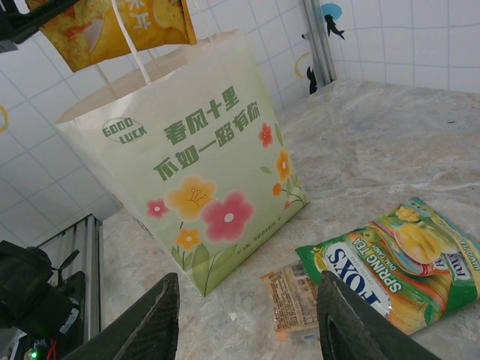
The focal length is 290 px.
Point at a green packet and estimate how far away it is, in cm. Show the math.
Location: (410, 264)
Opposite edges: (375, 220), (422, 327)
Size in pixels = sqrt((422 - 375)^2 + (327 - 220)^2) = 117 px
Actual size ≈ 11.8 cm
Depth = focal length * actual size / size in pixels = 290 * 11.8 / 117 = 29.2 cm
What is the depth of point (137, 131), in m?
0.263
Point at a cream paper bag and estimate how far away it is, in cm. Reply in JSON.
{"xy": [185, 146], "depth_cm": 28.9}
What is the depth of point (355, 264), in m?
0.307
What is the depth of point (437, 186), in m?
0.378
